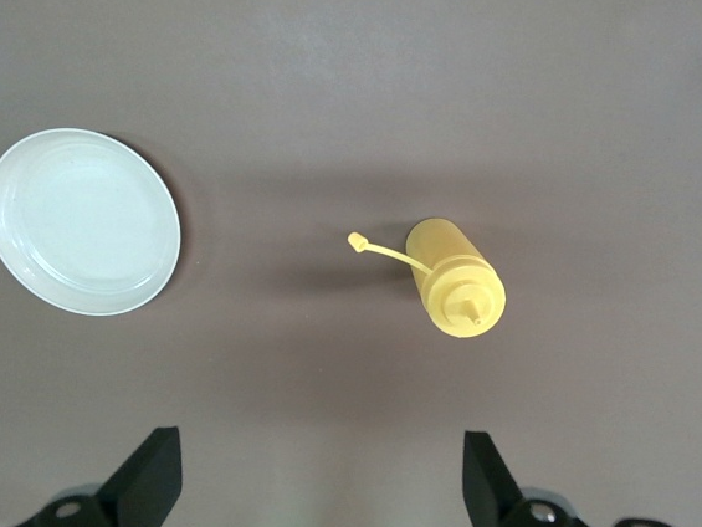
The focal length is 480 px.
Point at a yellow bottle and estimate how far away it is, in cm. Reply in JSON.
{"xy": [461, 291], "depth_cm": 36.5}
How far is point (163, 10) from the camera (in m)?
0.456
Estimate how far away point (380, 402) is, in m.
0.592
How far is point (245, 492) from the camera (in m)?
0.634
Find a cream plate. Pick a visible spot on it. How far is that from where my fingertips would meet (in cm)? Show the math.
Where the fingertips would meet: pixel (326, 440), depth ≈ 16.4 cm
Cream plate: pixel (83, 219), depth ≈ 51.1 cm
Forward = object depth − fingertip depth = 51.1 − 16.4 = 34.7 cm
Right of the fingertips ≈ -28.3 cm
Down from the fingertips ≈ -10.9 cm
Straight-line distance = √(forward² + right² + down²) = √(34.7² + (-28.3)² + (-10.9)²) = 46.1 cm
